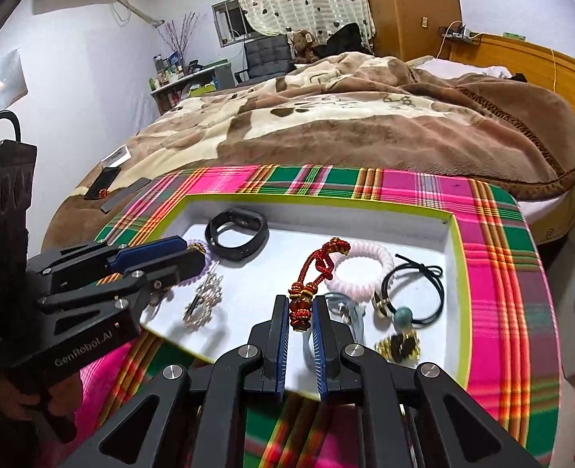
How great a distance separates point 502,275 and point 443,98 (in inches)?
31.70

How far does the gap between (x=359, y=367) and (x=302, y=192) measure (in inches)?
9.19

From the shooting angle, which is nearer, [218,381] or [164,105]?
[218,381]

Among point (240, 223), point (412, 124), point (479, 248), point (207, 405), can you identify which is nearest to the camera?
point (207, 405)

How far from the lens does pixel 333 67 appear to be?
1039mm

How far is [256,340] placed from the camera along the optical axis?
8.3 centimetres

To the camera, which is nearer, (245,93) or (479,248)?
(479,248)

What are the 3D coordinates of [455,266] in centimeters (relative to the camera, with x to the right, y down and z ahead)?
(12.3, 2.3, 14.8)

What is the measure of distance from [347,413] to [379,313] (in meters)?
0.07

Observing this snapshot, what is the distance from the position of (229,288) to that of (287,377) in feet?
0.30

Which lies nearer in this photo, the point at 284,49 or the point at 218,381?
the point at 218,381

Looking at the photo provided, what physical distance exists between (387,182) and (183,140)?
2.205 feet

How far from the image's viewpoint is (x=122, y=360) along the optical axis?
0.16 meters

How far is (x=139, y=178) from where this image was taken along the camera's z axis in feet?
2.05

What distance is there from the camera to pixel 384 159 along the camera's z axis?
41.9 cm

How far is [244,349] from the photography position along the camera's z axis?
0.07m

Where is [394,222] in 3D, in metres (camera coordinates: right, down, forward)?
(0.091, -0.010, 0.194)

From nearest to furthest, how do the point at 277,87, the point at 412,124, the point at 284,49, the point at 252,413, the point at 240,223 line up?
1. the point at 252,413
2. the point at 240,223
3. the point at 412,124
4. the point at 277,87
5. the point at 284,49

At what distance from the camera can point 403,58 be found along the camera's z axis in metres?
1.30

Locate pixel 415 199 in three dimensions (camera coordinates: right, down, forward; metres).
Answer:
(0.137, -0.038, 0.236)

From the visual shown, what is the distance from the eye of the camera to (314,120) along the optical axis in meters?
0.59

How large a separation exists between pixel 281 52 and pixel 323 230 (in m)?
2.40

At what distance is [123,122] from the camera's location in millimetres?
1589
